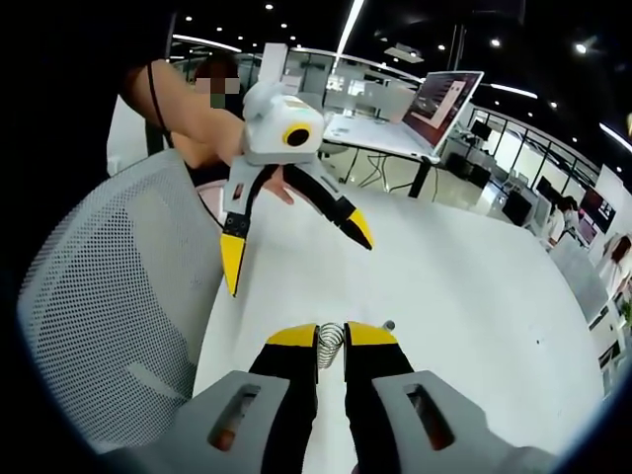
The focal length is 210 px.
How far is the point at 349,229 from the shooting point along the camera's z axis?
0.240m

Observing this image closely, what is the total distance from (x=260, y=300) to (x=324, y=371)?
4.53 inches

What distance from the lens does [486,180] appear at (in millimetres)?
3864

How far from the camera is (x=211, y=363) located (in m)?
0.164

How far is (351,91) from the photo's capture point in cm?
424.5

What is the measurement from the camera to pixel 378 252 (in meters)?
0.357

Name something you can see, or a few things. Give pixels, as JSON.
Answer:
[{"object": "grey mesh chair", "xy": [109, 295]}]

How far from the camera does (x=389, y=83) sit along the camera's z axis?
4.034 meters

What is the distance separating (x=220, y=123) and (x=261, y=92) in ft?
0.273

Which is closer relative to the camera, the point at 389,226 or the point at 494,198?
the point at 389,226

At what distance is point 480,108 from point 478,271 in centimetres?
632.6

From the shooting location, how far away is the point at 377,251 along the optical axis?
14.11 inches

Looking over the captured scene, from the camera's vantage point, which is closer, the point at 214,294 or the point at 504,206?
the point at 214,294

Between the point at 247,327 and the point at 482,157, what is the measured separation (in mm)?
5729

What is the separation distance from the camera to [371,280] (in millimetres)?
302

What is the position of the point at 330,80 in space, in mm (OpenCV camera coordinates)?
(140, -3776, 4139)

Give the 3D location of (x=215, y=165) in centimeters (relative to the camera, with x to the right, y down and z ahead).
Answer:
(-44.8, -28.3, 74.6)

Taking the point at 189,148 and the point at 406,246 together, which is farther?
the point at 189,148
